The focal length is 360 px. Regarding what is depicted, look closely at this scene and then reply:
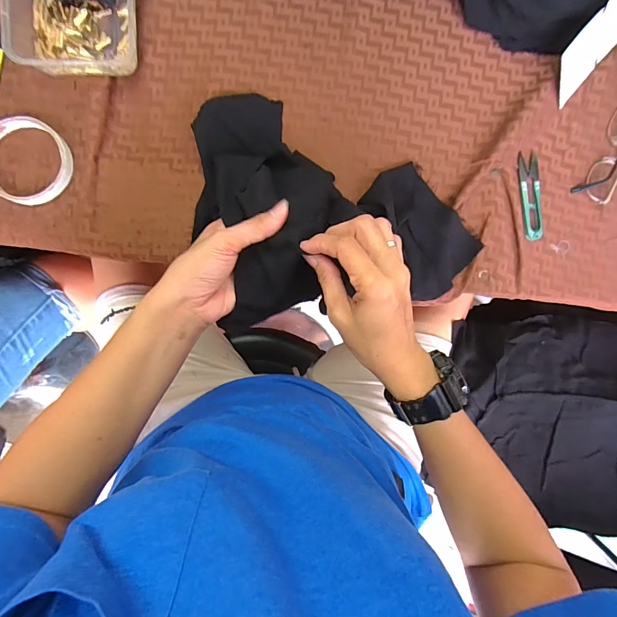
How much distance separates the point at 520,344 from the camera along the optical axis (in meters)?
0.53

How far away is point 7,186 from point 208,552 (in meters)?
0.40

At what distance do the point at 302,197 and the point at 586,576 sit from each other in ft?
2.14

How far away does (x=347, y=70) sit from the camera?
1.344 feet

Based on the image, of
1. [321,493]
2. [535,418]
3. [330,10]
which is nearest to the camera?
[321,493]

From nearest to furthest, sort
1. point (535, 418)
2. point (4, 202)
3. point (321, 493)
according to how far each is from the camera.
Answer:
point (321, 493) < point (4, 202) < point (535, 418)

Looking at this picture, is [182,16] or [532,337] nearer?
[182,16]

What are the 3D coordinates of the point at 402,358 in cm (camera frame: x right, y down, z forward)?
(7.6, 4.0, 29.1)

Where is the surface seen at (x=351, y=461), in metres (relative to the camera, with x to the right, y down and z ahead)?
(0.040, 0.141, 0.332)

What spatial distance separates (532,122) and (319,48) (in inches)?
10.13

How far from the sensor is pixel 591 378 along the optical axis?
534mm

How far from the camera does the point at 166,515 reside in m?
0.23

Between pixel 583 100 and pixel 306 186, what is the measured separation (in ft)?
1.19

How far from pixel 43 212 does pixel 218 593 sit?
38.0 cm

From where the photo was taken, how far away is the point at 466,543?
1.040 ft

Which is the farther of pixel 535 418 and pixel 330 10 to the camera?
pixel 535 418

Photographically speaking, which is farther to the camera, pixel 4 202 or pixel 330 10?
pixel 330 10

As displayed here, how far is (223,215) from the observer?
332 mm

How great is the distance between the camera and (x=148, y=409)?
1.042 ft

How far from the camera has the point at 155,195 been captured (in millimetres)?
382

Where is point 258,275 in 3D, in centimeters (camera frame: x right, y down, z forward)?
(-4.6, -3.1, 33.2)

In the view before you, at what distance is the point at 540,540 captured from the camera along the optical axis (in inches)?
11.76

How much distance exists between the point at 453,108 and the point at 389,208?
0.15 meters
